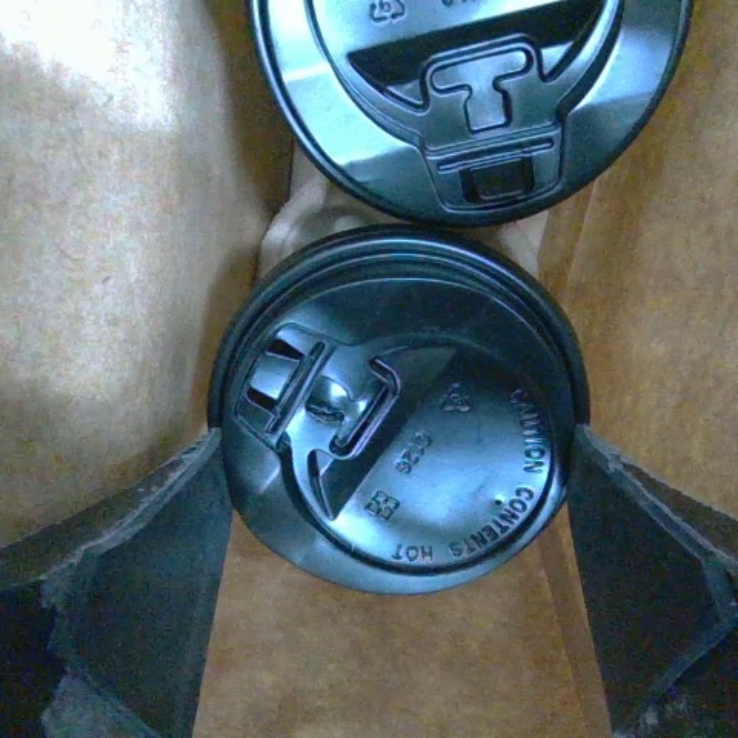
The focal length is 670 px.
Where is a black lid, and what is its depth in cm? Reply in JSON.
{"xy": [400, 392], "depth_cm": 13.6}
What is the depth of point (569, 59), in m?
0.121
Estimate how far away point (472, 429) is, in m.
0.138
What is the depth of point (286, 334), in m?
0.133
